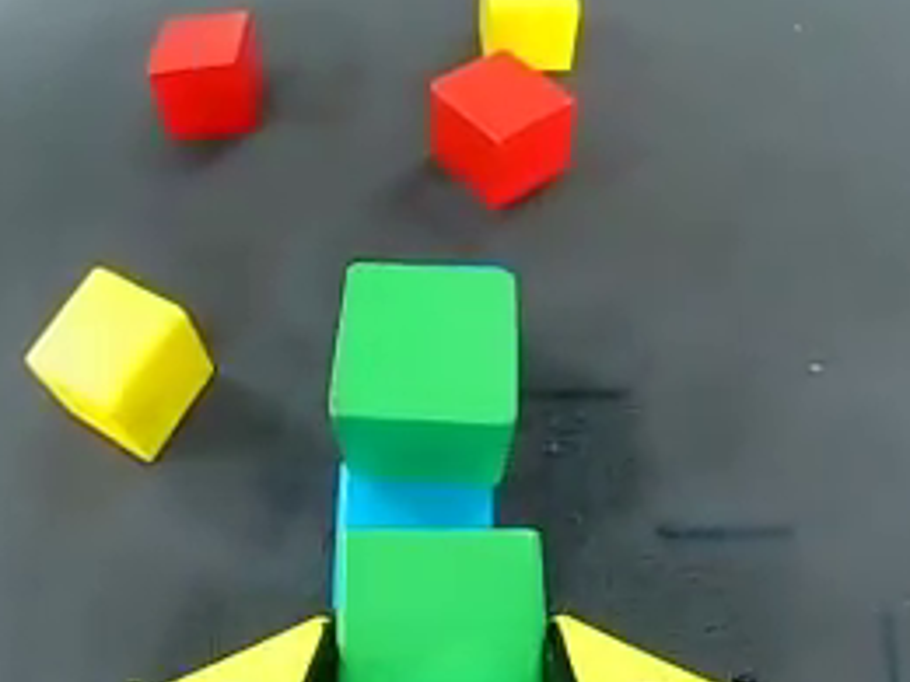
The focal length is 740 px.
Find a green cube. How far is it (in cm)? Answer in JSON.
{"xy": [439, 613], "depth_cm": 9.8}
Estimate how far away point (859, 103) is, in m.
0.251
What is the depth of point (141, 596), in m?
0.156
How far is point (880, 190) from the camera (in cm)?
22.7
